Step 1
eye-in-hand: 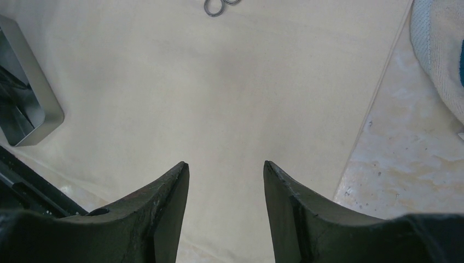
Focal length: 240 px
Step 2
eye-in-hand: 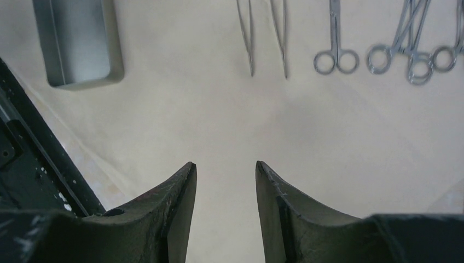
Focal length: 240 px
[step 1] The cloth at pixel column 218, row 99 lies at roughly 30.2 centimetres from the camera.
